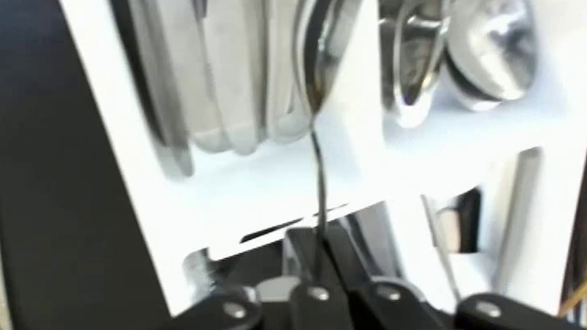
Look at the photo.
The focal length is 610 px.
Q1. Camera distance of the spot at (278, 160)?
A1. 27.6 centimetres

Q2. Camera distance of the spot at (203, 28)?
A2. 23.5 centimetres

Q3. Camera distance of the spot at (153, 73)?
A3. 23.0 centimetres

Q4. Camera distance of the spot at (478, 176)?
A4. 31.1 centimetres

